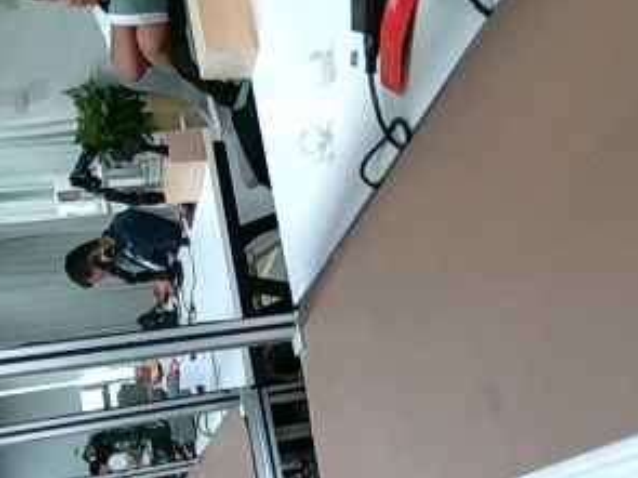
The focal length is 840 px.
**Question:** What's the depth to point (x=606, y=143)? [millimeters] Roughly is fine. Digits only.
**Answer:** 552

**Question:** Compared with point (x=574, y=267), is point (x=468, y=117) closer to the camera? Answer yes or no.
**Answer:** no

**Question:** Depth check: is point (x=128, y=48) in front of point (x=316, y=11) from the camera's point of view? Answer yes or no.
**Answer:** no

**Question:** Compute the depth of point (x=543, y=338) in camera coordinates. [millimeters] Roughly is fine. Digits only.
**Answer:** 647

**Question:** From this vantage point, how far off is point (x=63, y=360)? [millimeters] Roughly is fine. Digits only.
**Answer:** 1274

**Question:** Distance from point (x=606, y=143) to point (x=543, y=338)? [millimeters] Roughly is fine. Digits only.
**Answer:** 172

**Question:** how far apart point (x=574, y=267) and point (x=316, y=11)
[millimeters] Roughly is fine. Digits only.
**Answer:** 655

